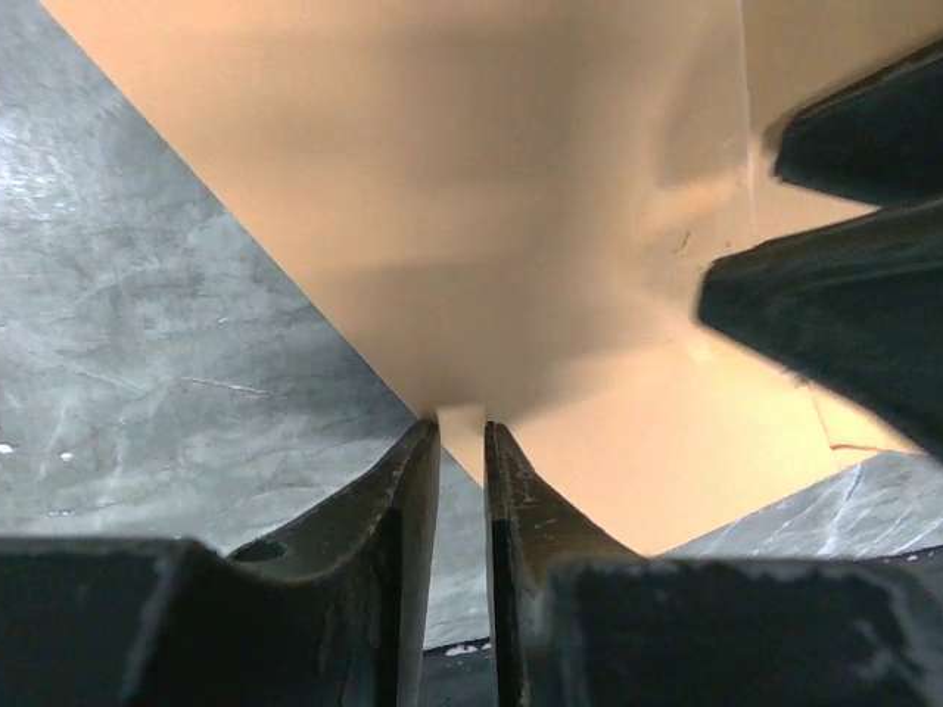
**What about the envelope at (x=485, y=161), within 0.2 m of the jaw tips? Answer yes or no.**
yes

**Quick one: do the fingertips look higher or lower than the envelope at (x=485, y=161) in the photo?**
lower

